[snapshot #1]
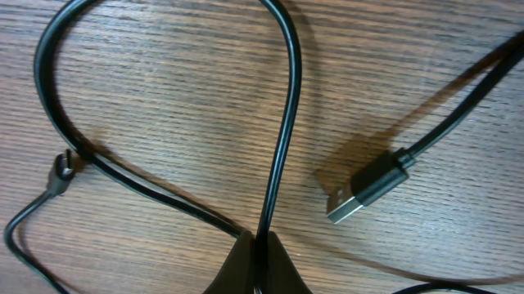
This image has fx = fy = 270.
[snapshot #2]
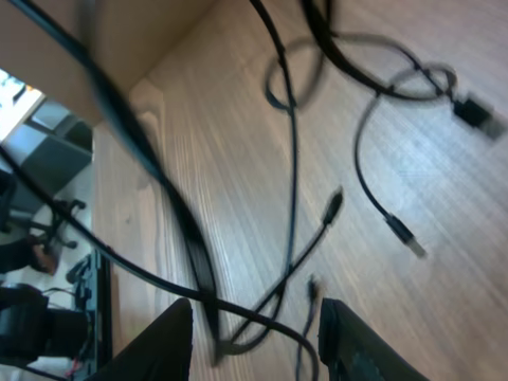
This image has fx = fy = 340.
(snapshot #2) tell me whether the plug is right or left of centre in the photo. Right.
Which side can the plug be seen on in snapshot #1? Right.
